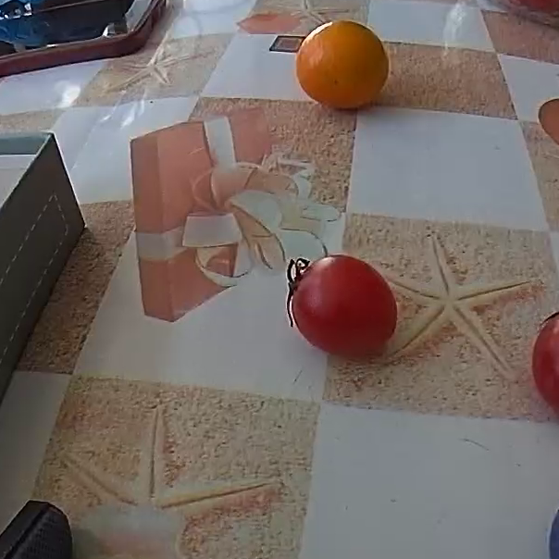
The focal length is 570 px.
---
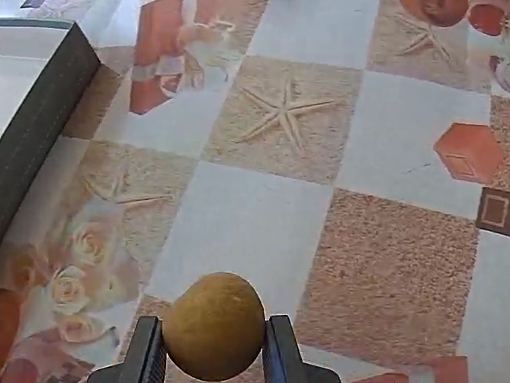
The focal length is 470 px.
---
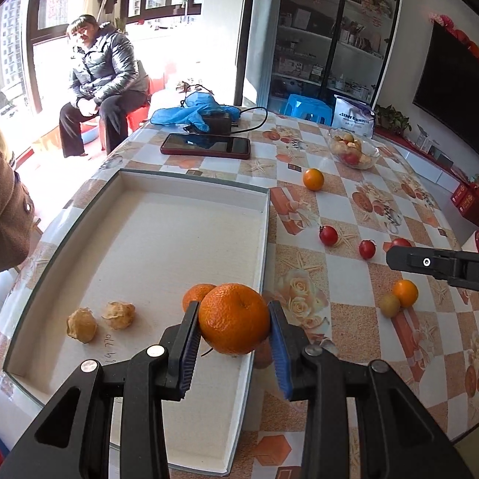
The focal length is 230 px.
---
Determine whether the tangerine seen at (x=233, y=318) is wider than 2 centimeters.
yep
